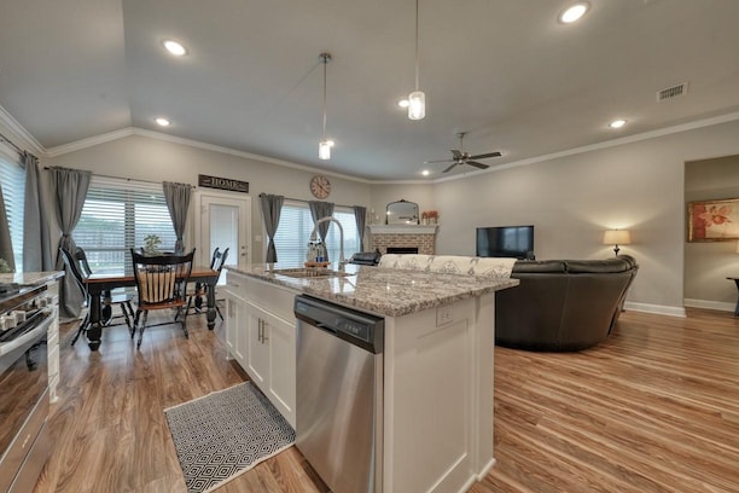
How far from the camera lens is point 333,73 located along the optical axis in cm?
282

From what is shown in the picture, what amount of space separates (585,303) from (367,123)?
11.2 feet

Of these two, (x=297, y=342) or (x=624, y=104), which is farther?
(x=624, y=104)

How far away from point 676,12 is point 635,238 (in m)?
3.63

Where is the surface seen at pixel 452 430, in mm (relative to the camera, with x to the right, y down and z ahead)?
(354, 793, 1193)

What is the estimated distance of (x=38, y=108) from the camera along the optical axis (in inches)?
112

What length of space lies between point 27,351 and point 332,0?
8.61 ft

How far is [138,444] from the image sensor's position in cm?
152

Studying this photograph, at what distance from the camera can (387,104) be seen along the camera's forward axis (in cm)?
346

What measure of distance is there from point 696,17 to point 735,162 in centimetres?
422

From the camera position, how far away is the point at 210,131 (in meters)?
4.24

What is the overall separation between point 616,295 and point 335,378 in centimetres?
318

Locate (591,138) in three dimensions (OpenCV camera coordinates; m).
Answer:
(3.71, -1.81, 4.69)

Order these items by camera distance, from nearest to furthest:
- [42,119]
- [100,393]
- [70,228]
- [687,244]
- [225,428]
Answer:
[225,428] → [100,393] → [42,119] → [70,228] → [687,244]

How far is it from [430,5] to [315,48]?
1026 millimetres

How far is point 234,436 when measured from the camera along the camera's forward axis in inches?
62.9

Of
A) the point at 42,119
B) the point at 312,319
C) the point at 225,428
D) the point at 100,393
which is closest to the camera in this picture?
the point at 312,319

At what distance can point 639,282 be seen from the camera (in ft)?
15.1

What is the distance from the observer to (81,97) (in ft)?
9.59

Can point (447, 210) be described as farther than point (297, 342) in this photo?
Yes

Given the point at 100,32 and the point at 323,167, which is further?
the point at 323,167

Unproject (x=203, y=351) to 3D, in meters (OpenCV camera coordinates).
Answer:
(-1.70, 1.07, 2.80)

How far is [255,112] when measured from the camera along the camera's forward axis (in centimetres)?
365
